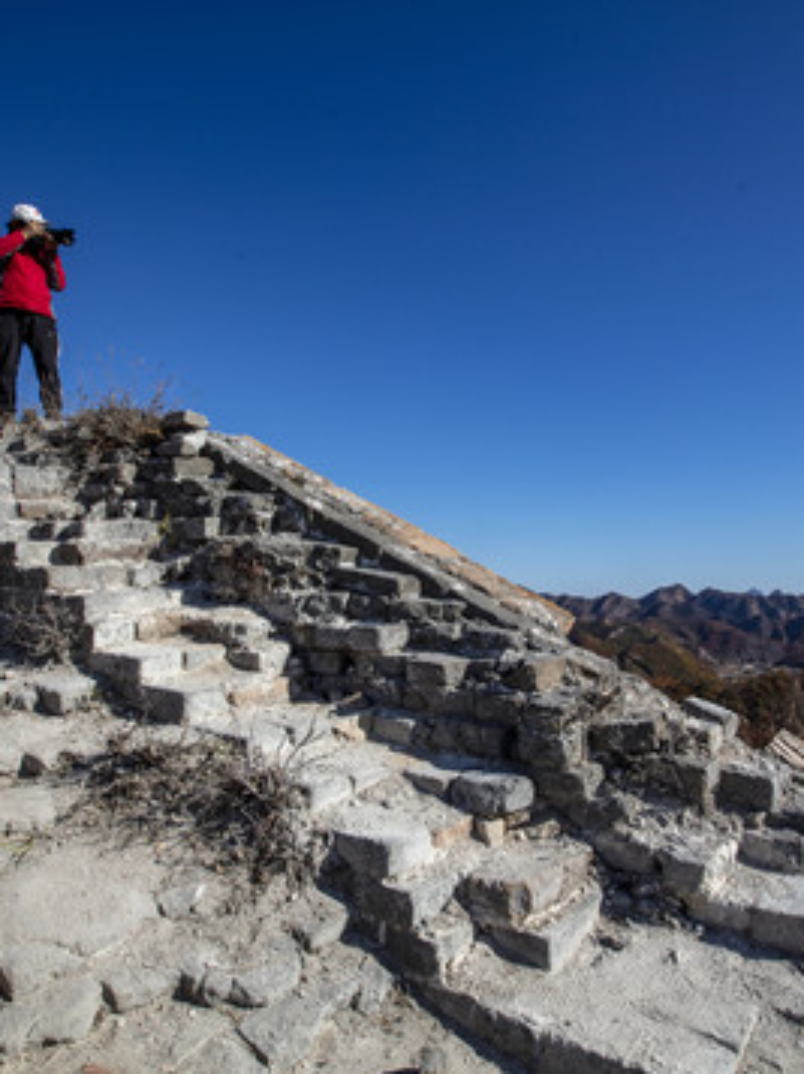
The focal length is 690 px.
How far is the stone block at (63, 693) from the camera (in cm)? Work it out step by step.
Edge pixels: (33, 691), (94, 691)
Physical span ≈ 35.4 cm
Apparent span = 94 − 33 = 61 px
Depth = focal length × physical span ÷ apparent span = 690 × 35.4 ÷ 61 = 400.4 cm
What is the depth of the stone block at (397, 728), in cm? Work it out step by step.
Edge pixels: (369, 727), (418, 727)
Physical span ≈ 30.0 cm
Apparent span = 418 − 369 = 49 px
Depth = focal length × physical span ÷ apparent span = 690 × 30.0 ÷ 49 = 422.4 cm
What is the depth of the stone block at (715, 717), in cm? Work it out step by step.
Edge pixels: (683, 698), (738, 733)
Physical span ≈ 42.4 cm
Apparent span = √((738 − 683)² + (733 − 698)²) = 65 px
Depth = focal length × physical span ÷ apparent span = 690 × 42.4 ÷ 65 = 450.1 cm
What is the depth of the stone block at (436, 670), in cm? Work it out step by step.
Edge pixels: (405, 666), (465, 674)
Physical span ≈ 37.0 cm
Apparent span = √((465 − 405)² + (674 − 666)²) = 61 px
Depth = focal length × physical span ÷ apparent span = 690 × 37.0 ÷ 61 = 418.5 cm
